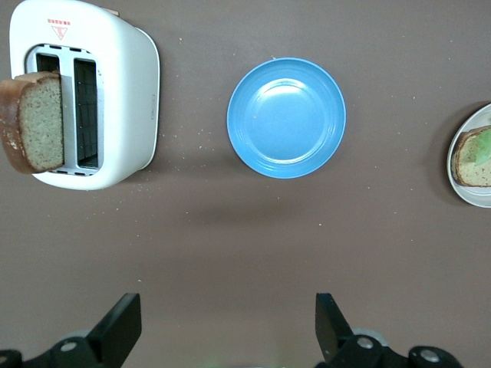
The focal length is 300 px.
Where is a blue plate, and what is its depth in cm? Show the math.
Location: (287, 113)
Edges: (286, 58), (286, 178)
Size in the image = 178 − 58 = 120 px
True size ≈ 19.6 cm
Depth = focal length × true size / size in the image = 300 × 19.6 / 120 = 49.0 cm
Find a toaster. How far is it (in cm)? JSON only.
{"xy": [104, 57], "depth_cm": 33.7}
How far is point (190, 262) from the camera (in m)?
0.59
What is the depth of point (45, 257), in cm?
58.3
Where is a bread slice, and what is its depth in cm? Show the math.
Location: (31, 120)
Edges: (29, 74), (32, 173)
Size in the image = √((32 − 29)² + (173 − 74)²) = 99 px
True size ≈ 10.3 cm
Depth = focal length × true size / size in the image = 300 × 10.3 / 99 = 31.2 cm
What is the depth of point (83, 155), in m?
0.38
